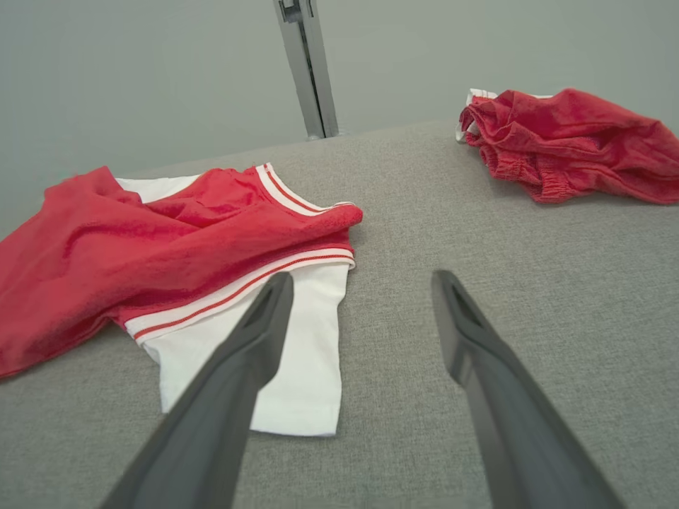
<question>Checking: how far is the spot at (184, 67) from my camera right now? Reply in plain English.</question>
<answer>Estimated at 723 mm.</answer>
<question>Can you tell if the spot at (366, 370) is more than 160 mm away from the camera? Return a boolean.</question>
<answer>true</answer>
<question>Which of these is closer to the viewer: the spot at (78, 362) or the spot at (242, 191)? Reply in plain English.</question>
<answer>The closer one is the spot at (78, 362).</answer>
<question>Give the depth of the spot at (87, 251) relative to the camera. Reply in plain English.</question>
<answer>It's roughly 244 mm from the lens.</answer>
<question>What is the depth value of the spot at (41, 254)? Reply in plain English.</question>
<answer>Estimated at 258 mm.</answer>
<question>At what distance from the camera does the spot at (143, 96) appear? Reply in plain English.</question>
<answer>Estimated at 759 mm.</answer>
